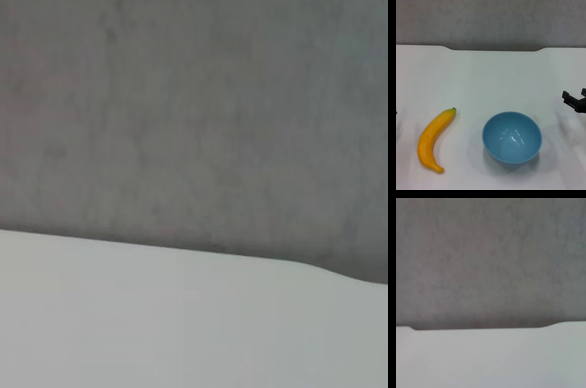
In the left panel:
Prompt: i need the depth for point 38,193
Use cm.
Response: 50 centimetres.

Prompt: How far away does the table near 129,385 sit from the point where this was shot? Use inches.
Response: 15 inches.

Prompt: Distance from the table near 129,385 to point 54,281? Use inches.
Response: 4 inches.

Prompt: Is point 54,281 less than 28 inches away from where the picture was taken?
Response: Yes.

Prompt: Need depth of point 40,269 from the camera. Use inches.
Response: 18 inches.

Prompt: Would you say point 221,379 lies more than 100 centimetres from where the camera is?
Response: No.

